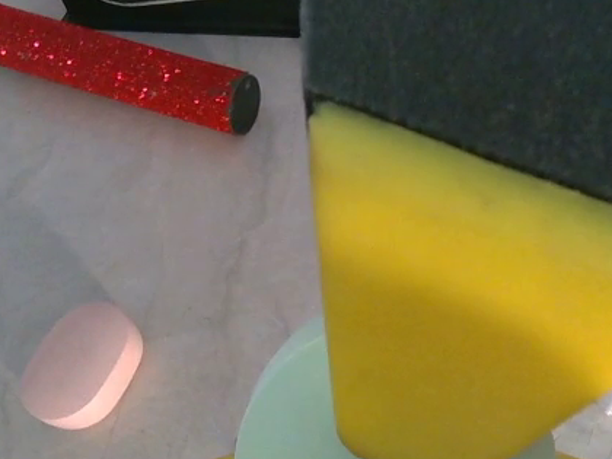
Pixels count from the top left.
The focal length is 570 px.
**Question:** For the red glitter mic to be deleted by the crop, which half of the frame should be trimmed off, right or left? Return JSON.
**Answer:** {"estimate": "left"}

**Question:** If a crop mistakenly cut the pink case at [79, 366] out of the photo, which half was kept, right or left? Return JSON.
**Answer:** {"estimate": "right"}

